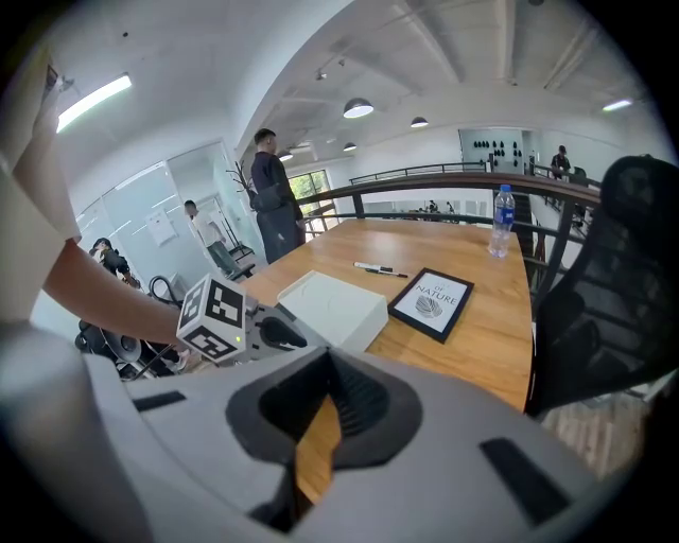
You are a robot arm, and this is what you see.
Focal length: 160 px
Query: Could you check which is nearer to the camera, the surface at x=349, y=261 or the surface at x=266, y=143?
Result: the surface at x=349, y=261
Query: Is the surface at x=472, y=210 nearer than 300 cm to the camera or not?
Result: nope
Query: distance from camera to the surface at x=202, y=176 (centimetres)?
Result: 253.3 cm
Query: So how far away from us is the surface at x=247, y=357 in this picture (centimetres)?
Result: 19.0 cm
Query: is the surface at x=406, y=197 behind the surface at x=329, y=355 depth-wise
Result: yep
